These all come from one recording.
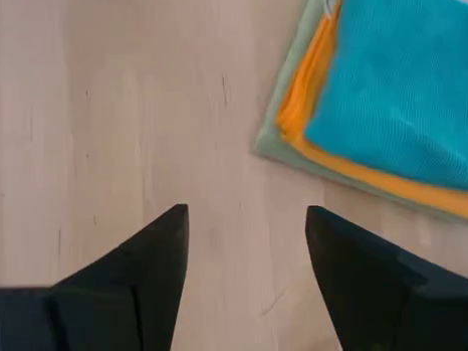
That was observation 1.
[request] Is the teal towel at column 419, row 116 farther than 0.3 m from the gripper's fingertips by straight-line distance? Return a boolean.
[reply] False
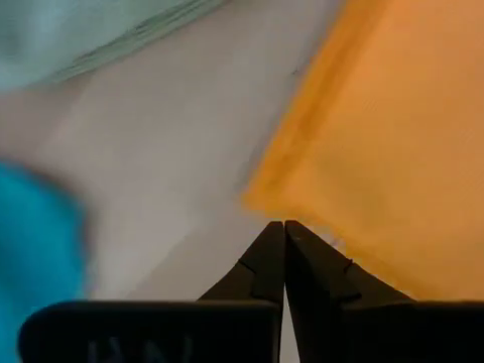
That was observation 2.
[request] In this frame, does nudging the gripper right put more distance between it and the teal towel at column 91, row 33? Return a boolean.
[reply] True
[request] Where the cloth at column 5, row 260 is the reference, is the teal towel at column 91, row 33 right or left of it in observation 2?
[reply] Right
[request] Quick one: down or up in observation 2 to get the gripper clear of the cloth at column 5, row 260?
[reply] Up
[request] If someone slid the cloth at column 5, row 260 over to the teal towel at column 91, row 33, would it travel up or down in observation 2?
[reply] Up
